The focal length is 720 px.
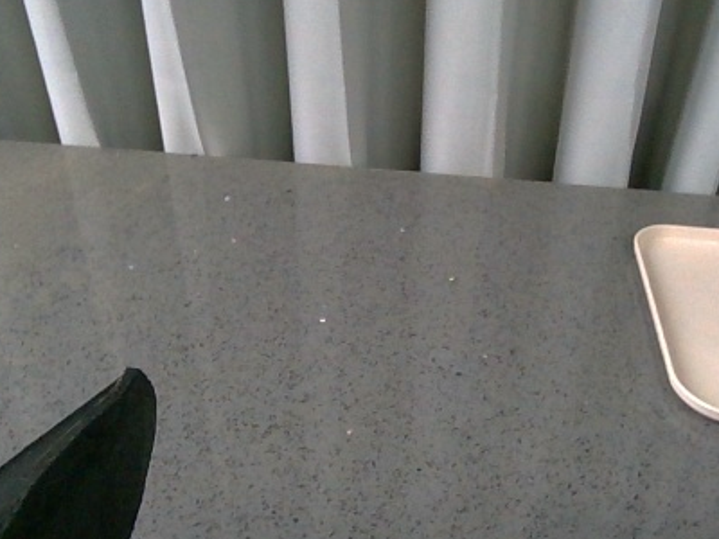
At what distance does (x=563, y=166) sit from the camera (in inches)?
27.53

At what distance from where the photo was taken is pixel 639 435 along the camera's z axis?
41.6 cm

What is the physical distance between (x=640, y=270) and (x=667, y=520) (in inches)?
9.27

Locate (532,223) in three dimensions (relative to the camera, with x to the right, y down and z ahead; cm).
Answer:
(15.3, -4.1, 62.8)

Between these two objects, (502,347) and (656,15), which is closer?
(502,347)

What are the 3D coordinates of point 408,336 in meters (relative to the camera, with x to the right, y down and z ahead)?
(0.034, 0.046, 0.494)

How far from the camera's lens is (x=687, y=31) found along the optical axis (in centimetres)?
62.1

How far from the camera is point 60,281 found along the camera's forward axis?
555 millimetres

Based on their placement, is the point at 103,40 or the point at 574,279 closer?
the point at 574,279

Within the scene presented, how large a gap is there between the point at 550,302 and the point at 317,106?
304 mm

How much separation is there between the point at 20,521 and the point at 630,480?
1.234 feet

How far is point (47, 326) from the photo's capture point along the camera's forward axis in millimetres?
507

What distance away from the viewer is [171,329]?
1.646ft

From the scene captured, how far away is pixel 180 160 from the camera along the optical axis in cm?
74.3

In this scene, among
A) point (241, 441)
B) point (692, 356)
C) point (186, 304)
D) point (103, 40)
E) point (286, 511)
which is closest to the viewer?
point (286, 511)

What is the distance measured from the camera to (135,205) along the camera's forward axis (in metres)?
0.66

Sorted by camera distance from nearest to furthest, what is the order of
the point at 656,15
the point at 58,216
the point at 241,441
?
the point at 241,441, the point at 656,15, the point at 58,216

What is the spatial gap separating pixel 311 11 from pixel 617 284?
348 mm

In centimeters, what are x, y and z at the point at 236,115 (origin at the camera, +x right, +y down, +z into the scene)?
(-12.6, -15.8, 73.2)

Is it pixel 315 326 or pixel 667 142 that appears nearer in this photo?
pixel 315 326

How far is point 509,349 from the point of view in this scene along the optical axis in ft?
1.58

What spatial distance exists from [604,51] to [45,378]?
1.667 ft

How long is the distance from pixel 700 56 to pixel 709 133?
2.81 inches
